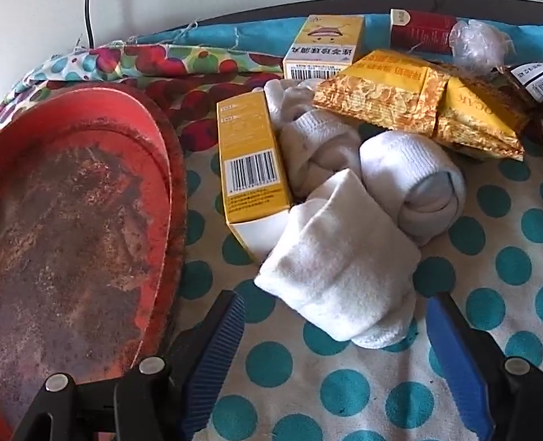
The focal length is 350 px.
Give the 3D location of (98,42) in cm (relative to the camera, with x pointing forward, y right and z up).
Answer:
(37.5, -23.8, 22.3)

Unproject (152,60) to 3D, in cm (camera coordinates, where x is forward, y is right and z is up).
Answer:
(29.5, -11.9, 14.8)

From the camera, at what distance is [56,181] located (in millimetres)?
271

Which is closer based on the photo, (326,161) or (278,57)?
(326,161)

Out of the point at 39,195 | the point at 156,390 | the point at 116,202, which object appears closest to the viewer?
the point at 156,390

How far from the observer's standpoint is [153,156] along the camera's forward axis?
0.26 meters

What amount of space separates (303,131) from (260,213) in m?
0.06

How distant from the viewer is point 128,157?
0.26 meters

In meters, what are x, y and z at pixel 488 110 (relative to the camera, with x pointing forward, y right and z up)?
(0.142, 0.106, 0.054)

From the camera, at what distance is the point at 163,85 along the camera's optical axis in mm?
286

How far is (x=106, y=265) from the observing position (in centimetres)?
21.7

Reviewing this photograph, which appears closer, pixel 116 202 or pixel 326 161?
pixel 326 161

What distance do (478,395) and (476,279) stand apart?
0.398 ft

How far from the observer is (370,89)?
0.571 ft

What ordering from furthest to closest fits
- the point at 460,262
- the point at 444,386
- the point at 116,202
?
the point at 116,202 > the point at 460,262 > the point at 444,386

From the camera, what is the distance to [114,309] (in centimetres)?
20.0

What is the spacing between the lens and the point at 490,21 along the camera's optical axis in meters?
0.27

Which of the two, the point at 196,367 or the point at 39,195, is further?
the point at 39,195

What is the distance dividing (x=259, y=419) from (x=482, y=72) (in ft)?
0.90

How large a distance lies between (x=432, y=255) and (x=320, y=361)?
8.3cm

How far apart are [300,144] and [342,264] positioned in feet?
0.24

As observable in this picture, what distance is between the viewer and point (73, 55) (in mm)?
312
